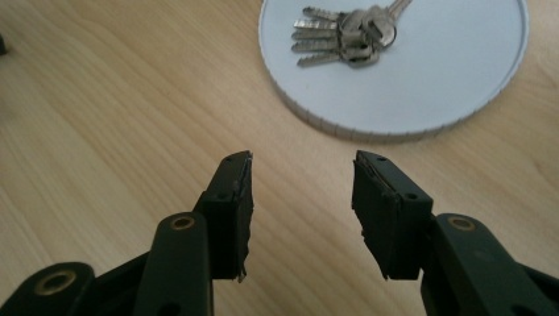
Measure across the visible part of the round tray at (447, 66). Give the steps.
Physical size ≈ 14.6 cm
Edges: (269, 70), (516, 70)
Apparent size = 516 - 269 = 247 px
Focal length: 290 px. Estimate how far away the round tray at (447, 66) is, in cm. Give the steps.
Depth = focal length × physical size / apparent size = 290 × 14.6 / 247 = 17.1 cm
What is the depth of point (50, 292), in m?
0.05
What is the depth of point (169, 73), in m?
0.22
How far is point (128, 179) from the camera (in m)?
0.20
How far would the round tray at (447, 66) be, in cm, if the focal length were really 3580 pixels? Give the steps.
Depth = focal length × physical size / apparent size = 3580 × 14.6 / 247 = 211.6 cm
